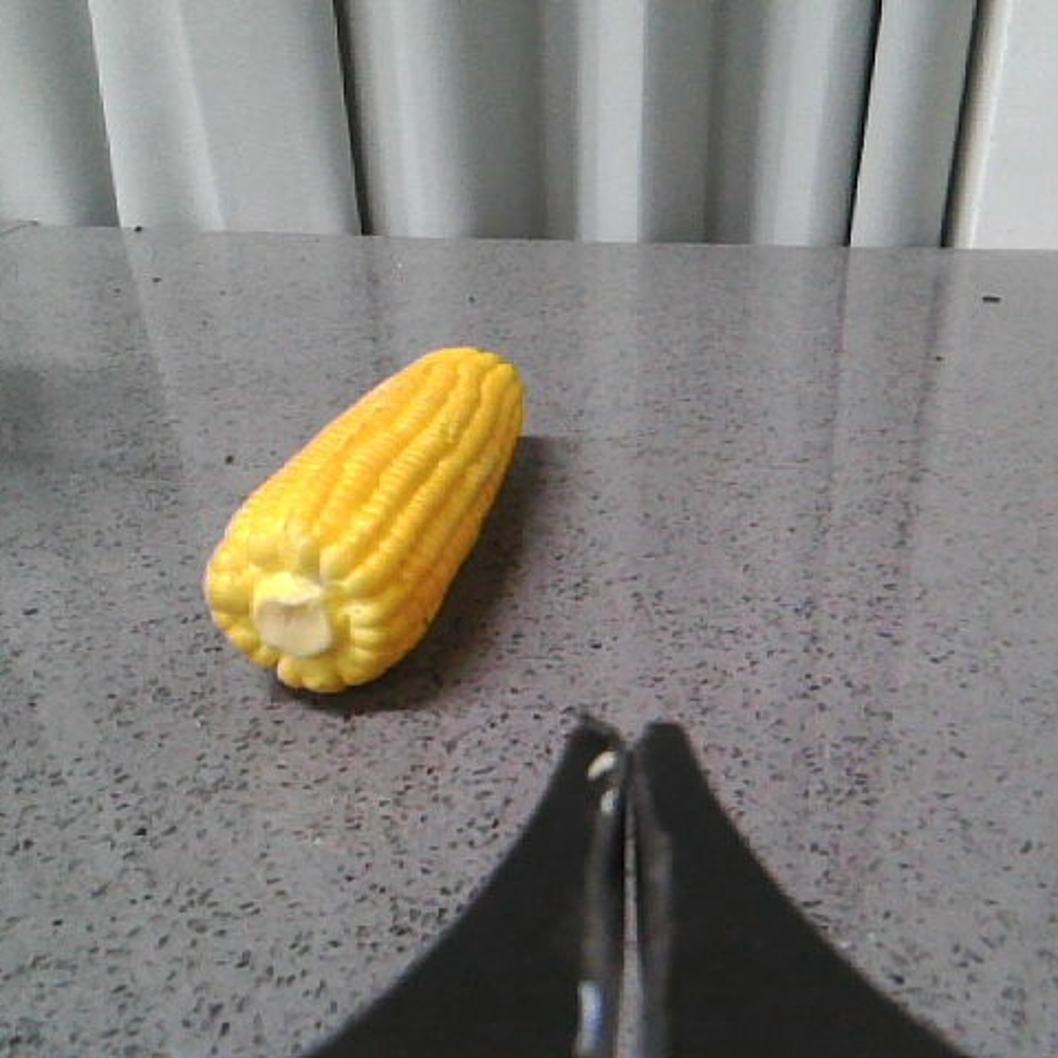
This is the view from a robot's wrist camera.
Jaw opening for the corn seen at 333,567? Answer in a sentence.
The width of the corn seen at 333,567 is 4.7 cm.

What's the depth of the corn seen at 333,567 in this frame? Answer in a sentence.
The estimated depth of the corn seen at 333,567 from the camera is 23.1 cm.

